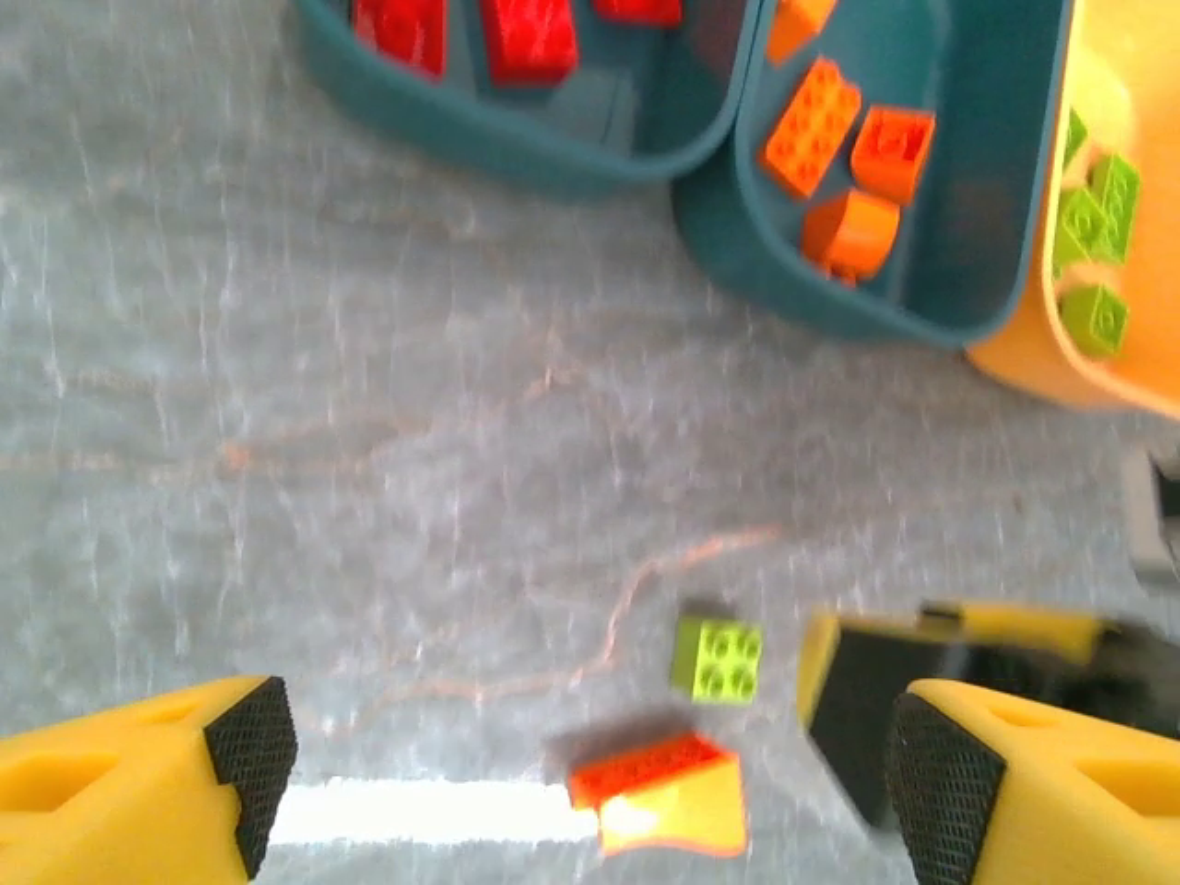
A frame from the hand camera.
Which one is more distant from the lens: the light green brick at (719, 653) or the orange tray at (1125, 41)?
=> The orange tray, it's more distant.
